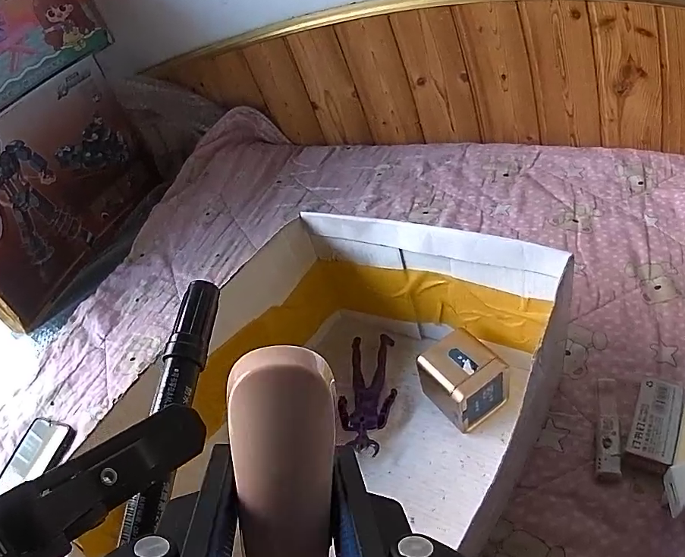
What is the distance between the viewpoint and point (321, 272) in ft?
1.365

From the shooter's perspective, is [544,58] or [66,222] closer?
[544,58]

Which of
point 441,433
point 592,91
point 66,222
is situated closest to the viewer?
point 441,433

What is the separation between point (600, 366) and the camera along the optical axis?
329mm

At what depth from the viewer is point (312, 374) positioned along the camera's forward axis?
0.095 m

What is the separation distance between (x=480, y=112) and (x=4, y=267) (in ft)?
2.531

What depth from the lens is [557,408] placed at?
315mm

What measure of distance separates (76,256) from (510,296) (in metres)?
0.739

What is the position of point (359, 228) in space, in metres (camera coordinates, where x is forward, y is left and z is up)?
(0.356, -0.013, 0.038)

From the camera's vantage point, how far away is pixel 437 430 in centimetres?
33.0

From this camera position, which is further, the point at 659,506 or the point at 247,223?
the point at 247,223

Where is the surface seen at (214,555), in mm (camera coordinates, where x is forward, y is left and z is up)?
(72, 22, -50)

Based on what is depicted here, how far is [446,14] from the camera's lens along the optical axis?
54.8cm

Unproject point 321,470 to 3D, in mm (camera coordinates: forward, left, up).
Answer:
(94, 4, -41)

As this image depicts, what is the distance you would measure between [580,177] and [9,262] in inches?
33.38

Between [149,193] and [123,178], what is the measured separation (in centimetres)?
6.4

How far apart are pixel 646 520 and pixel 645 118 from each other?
502 mm

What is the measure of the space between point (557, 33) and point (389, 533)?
0.615 meters

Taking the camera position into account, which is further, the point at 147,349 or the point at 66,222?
the point at 66,222

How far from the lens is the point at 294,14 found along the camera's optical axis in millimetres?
647

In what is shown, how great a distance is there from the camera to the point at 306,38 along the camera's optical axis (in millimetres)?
664

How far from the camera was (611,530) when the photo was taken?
233 millimetres

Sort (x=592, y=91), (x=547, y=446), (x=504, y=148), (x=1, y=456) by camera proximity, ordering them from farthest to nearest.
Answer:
(x=504, y=148) > (x=592, y=91) > (x=1, y=456) > (x=547, y=446)
